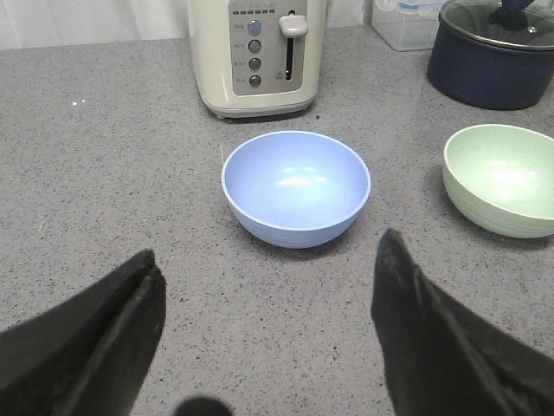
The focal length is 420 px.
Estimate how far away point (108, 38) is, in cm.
68.9
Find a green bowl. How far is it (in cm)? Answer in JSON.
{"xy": [499, 165], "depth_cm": 44.8}
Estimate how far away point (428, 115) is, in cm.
55.1
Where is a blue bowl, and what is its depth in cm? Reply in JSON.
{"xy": [297, 186], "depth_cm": 43.7}
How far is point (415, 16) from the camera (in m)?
0.642
